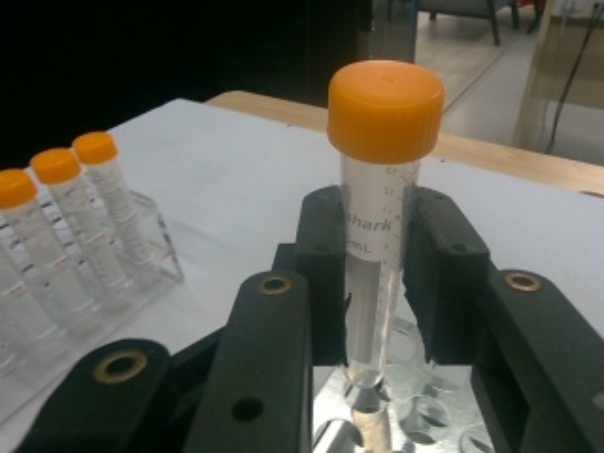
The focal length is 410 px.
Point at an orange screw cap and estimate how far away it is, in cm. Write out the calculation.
Location: (8, 189)
Edge pixels: (2, 172), (13, 207)
Apparent size = √((13 − 2)² + (207 − 172)²) = 37 px
Physical size ≈ 1.9 cm
Distance from the camera = focal length × physical size / apparent size = 410 × 1.9 / 37 = 21.1 cm
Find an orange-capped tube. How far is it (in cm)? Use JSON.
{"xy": [385, 93], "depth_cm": 6.3}
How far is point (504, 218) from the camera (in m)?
0.360
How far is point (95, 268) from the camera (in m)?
0.253
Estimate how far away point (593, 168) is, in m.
0.457
